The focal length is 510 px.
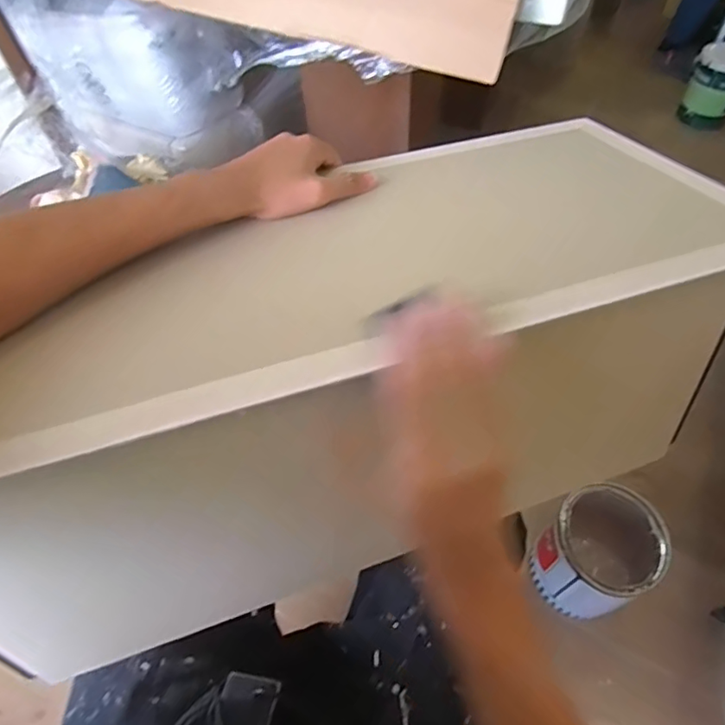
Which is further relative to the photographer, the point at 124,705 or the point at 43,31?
the point at 43,31

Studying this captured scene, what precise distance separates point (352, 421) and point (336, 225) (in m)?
0.221

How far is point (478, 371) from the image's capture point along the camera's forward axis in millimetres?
302

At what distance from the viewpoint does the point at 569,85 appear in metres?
1.875

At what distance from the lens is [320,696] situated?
0.520 meters

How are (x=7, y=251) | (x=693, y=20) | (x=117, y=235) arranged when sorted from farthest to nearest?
1. (x=693, y=20)
2. (x=117, y=235)
3. (x=7, y=251)

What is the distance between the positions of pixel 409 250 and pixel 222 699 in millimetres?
447

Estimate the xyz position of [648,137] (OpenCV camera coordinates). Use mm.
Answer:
(928, -730, 1568)

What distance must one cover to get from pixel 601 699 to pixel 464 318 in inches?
33.08

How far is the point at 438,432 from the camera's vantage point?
12.05 inches

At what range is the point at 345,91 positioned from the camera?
39.51 inches

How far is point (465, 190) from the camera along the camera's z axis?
50.9 cm

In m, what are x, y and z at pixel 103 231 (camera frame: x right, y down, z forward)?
(-0.177, -0.091, 0.361)

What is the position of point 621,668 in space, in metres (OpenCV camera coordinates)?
(0.423, 0.495, 0.829)

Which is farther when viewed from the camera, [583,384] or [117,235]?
[583,384]

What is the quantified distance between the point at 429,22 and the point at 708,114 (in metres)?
1.584

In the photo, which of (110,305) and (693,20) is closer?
(110,305)

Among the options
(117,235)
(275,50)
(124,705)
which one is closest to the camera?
(117,235)

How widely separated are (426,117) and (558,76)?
3.567 ft

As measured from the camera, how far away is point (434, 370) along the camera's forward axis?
303 millimetres

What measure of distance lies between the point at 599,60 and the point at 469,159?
186.3 cm

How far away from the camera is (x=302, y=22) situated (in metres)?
0.591

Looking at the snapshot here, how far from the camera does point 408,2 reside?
54.4 centimetres
